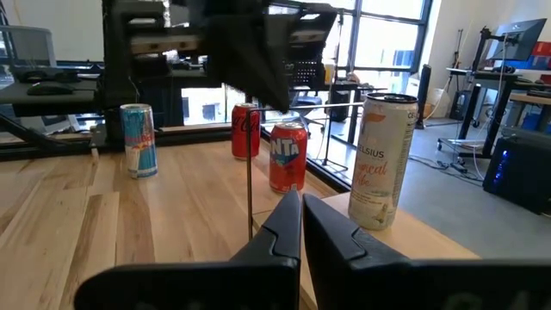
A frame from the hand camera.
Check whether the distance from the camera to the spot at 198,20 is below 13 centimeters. No
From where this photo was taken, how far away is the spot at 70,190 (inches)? About 18.8 inches
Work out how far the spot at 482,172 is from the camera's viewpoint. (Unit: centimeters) About 289.0 centimeters
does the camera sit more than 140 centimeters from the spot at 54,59 Yes
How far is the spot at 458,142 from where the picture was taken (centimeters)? About 330.9 centimeters
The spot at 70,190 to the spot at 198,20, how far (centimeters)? About 43.2 centimeters
